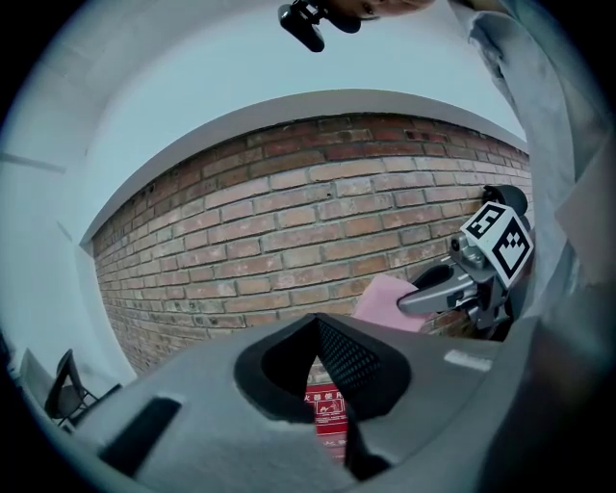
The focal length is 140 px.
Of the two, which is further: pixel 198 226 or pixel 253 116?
pixel 198 226

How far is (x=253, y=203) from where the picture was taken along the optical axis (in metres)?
0.42

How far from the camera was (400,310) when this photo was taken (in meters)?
0.17

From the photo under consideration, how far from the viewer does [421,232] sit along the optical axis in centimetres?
39.7

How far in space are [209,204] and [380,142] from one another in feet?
1.98

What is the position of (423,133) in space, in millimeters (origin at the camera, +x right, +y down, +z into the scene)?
(424, -417, 378)

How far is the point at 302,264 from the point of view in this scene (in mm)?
416

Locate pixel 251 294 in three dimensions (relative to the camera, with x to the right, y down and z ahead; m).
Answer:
(-0.185, 0.156, 0.427)

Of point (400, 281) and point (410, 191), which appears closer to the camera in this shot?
point (400, 281)

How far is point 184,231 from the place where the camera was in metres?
0.43

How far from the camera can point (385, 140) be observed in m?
0.39

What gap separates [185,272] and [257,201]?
379mm

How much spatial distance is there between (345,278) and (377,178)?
31.9 cm

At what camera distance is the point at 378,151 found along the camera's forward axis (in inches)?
15.49

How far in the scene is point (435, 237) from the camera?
1.297ft

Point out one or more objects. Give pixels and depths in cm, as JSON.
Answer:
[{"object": "cloth", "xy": [386, 301], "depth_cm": 18.4}]

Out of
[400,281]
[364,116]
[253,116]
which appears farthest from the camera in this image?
[364,116]

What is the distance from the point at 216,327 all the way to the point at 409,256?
0.71 metres
